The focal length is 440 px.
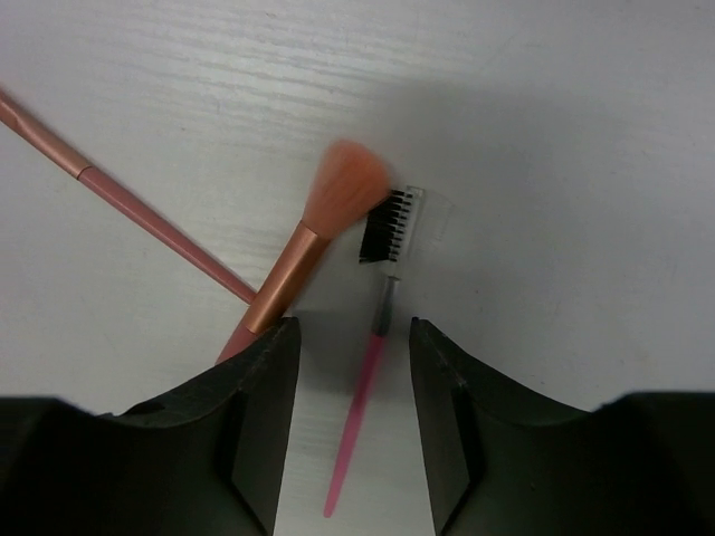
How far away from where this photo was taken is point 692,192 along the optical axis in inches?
5.18

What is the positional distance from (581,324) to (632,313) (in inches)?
0.66

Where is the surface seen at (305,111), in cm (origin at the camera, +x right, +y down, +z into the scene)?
(-1.4, -4.6, 13.0)

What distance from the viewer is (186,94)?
0.130 metres

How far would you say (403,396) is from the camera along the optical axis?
158 millimetres

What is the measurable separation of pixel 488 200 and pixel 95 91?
0.407 ft

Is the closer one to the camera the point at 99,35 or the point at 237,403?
the point at 237,403

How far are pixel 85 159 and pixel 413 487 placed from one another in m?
0.165

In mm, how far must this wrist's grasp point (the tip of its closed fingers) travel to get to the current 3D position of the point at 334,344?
10

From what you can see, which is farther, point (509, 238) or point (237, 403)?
point (509, 238)

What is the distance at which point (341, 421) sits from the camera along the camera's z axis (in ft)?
0.533

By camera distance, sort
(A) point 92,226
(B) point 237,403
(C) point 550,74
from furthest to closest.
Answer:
(A) point 92,226, (C) point 550,74, (B) point 237,403

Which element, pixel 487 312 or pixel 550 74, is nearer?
pixel 550 74

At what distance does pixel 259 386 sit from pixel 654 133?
0.130m

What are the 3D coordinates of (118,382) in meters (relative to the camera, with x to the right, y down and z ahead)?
(-0.087, 0.043, 0.162)

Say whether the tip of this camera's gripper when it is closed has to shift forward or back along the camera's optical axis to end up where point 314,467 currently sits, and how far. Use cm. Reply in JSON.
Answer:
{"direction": "forward", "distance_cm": 2.1}

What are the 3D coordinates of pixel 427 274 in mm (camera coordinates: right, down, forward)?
(24, 3, 144)

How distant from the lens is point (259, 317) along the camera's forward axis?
14.8 cm

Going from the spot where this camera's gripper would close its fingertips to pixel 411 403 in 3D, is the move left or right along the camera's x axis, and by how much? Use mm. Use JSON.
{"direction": "right", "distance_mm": 21}

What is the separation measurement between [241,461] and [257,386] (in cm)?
1.6

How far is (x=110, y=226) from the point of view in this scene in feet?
0.473

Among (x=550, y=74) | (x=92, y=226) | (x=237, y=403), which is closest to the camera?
(x=237, y=403)

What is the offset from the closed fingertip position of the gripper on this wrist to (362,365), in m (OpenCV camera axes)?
(0.003, 0.014, 0.006)

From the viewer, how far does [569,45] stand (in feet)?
0.398

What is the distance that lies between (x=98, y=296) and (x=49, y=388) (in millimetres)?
46

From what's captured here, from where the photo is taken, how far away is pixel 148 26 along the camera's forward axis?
12.5 cm

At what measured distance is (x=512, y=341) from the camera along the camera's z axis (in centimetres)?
14.9
